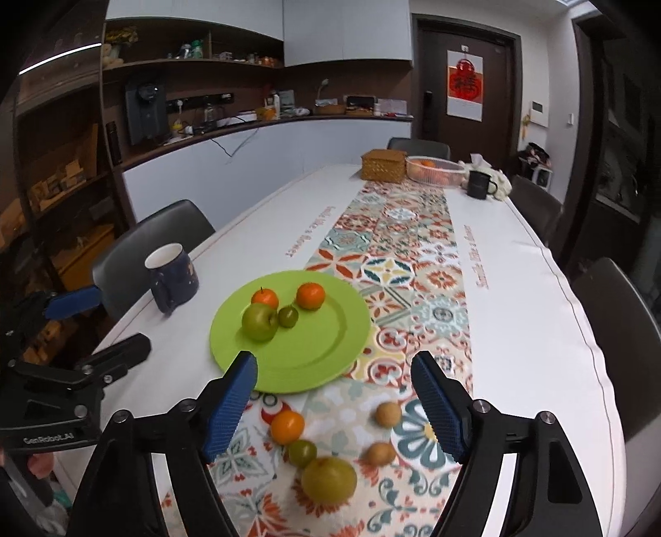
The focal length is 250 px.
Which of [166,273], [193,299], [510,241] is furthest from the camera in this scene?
[510,241]

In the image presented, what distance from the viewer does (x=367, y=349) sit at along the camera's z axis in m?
0.32

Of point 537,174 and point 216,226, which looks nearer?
point 216,226

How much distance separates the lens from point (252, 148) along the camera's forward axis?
1321 mm

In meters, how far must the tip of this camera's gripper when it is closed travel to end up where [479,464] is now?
0.09

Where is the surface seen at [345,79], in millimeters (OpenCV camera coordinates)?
(99, -1765, 1665)

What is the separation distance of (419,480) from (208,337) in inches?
12.91

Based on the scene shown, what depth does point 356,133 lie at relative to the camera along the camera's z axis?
5.682 feet

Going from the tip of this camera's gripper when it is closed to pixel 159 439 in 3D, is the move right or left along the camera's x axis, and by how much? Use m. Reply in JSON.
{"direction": "left", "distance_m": 0.058}

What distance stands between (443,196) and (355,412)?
78.6 cm

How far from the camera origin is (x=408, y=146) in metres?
1.23

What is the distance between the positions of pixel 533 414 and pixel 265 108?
6.816ft

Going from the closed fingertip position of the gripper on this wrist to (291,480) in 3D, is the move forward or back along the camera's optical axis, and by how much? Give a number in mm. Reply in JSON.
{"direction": "forward", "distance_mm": 60}

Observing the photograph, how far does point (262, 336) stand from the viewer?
30.5 centimetres

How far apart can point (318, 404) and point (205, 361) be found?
0.17 metres

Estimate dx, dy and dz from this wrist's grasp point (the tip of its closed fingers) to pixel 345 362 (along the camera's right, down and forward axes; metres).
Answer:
(0.012, 0.052, 0.151)

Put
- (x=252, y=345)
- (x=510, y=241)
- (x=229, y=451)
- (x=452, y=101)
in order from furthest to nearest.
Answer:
(x=452, y=101)
(x=510, y=241)
(x=252, y=345)
(x=229, y=451)

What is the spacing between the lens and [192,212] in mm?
590

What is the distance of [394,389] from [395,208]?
0.54 metres

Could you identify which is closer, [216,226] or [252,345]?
[252,345]

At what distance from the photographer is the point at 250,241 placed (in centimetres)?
55.9

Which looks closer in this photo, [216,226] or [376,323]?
[376,323]

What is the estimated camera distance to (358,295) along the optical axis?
14.52 inches

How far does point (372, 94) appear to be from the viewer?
1.70 meters

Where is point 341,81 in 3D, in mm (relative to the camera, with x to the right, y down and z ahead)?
(57, -1748, 1690)

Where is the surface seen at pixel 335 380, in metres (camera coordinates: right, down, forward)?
(0.001, 0.112, 0.282)

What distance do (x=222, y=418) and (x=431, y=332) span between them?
31.3cm
